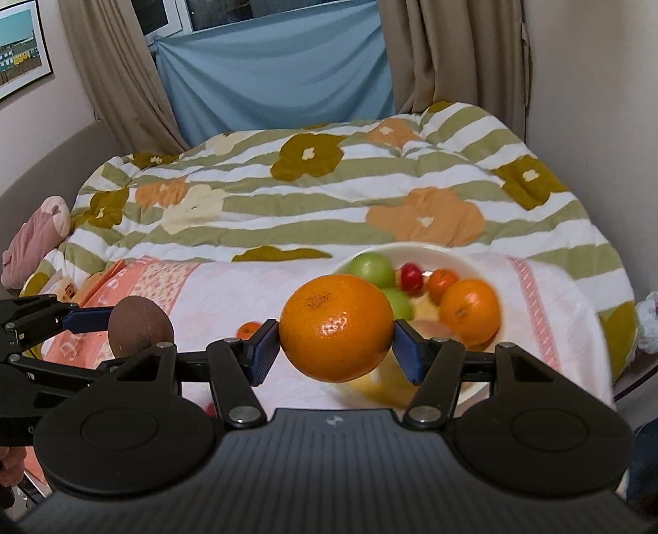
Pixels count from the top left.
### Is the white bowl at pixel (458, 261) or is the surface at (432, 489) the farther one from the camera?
the white bowl at pixel (458, 261)

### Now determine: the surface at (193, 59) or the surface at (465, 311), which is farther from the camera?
the surface at (193, 59)

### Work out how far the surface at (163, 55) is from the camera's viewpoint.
1.156 meters

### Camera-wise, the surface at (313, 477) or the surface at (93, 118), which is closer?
the surface at (313, 477)

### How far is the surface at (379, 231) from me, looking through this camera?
0.682 meters

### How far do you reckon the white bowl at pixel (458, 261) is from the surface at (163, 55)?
1.678 meters

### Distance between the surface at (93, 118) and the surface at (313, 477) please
1.924 meters

